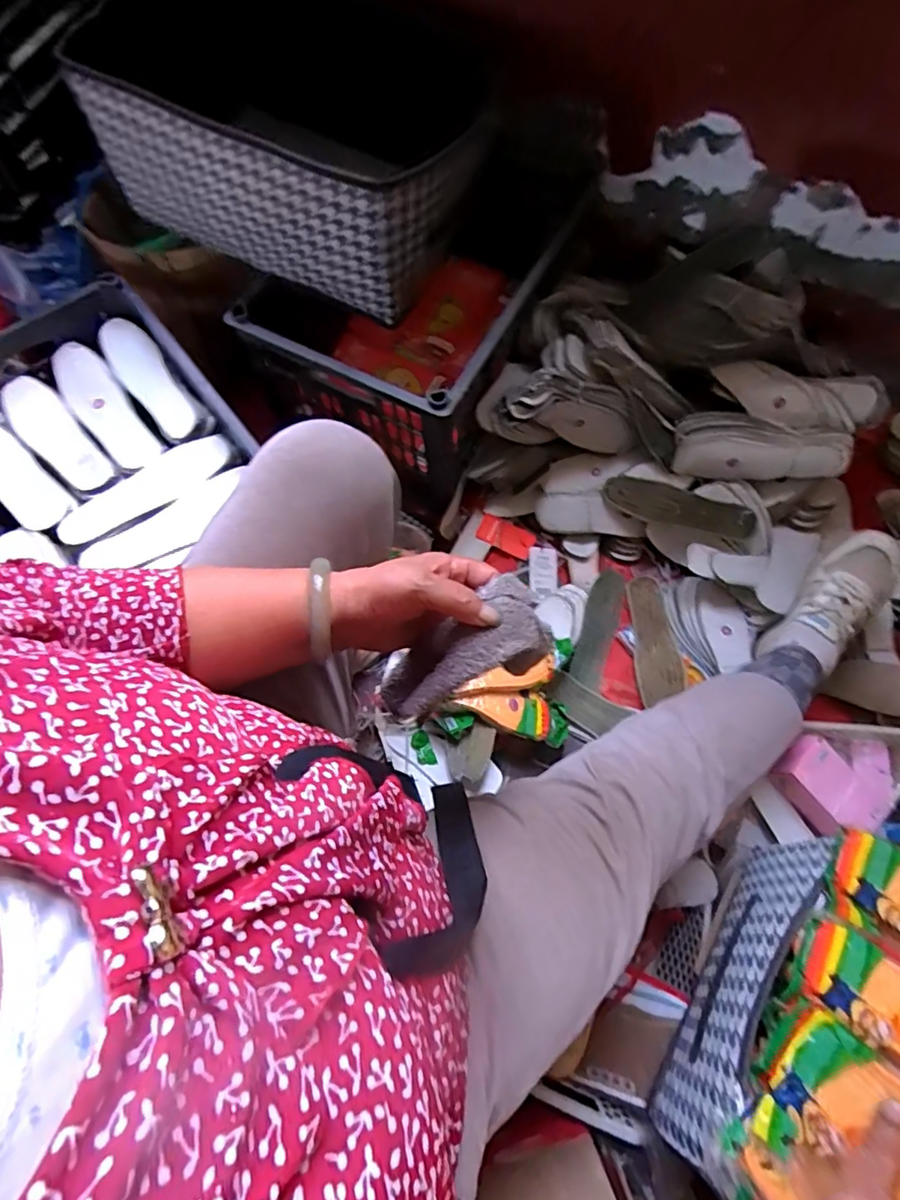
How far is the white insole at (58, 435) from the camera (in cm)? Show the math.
Edge pixels: (10, 382), (97, 491)
Real size ≈ 19.1 cm
Apparent size = √((97 − 10)² + (491 − 382)²) = 139 px
Focal length ≈ 560 px
Depth = focal length × real size ÷ apparent size = 560 × 19.1 ÷ 139 = 76.9 cm
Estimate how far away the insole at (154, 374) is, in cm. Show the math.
Edge pixels: (106, 320), (190, 435)
Real size ≈ 19.3 cm
Apparent size = √((190 − 106)² + (435 − 320)²) = 142 px
Depth = focal length × real size ÷ apparent size = 560 × 19.3 ÷ 142 = 76.1 cm
